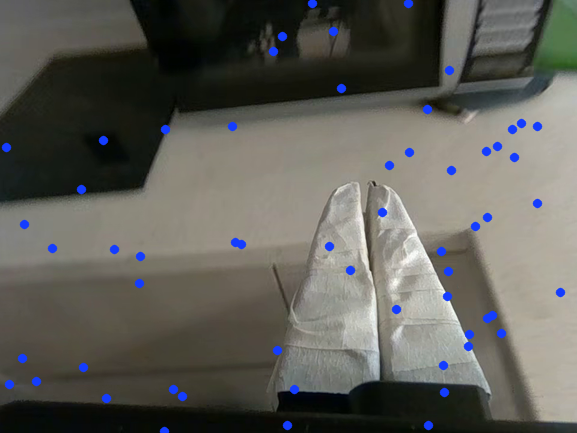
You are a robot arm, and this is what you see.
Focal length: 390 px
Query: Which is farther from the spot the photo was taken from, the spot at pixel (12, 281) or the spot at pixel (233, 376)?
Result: the spot at pixel (233, 376)
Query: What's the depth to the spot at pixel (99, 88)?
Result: approx. 69.0 centimetres
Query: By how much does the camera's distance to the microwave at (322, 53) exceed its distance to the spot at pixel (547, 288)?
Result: approx. 16.3 centimetres
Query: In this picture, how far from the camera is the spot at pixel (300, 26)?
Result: approx. 47.6 centimetres
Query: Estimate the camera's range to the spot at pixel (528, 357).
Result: approx. 30.1 centimetres
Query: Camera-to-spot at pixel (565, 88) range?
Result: approx. 50.3 centimetres
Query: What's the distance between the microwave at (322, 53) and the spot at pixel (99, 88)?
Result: approx. 41.3 centimetres
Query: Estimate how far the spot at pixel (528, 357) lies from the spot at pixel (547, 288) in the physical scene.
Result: approx. 7.4 centimetres
